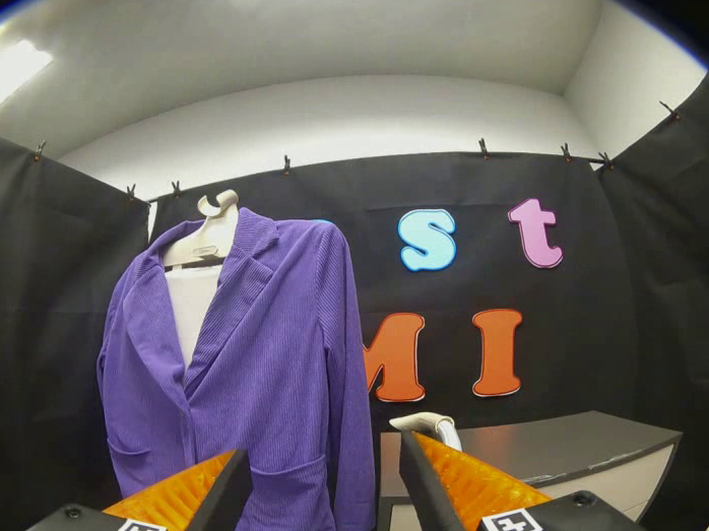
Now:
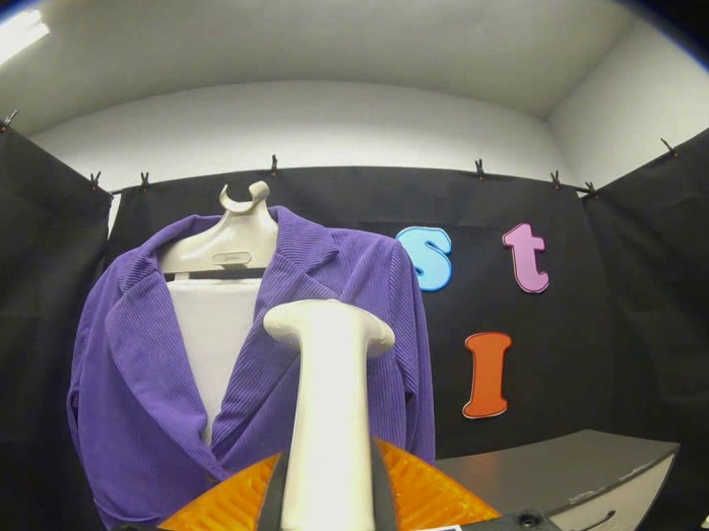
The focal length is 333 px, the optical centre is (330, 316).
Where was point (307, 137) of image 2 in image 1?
[320, 134]
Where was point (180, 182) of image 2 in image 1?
[209, 186]
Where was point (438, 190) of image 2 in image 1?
[442, 173]
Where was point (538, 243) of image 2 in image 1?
[548, 217]
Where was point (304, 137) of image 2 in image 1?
[317, 134]
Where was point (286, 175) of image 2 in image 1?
[298, 172]
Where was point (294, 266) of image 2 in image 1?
[244, 252]
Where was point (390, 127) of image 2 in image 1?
[405, 115]
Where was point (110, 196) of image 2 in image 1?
[147, 204]
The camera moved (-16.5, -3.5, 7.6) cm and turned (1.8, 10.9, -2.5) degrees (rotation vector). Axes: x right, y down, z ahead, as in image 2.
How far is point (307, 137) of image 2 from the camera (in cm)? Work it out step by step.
Match in image 1: (320, 134)
Lens distortion: too large to triangulate
Estimated depth ≈ 160.3 cm
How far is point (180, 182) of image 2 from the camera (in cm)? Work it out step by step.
Match in image 1: (209, 186)
Lens distortion: too large to triangulate
Estimated depth ≈ 119.9 cm
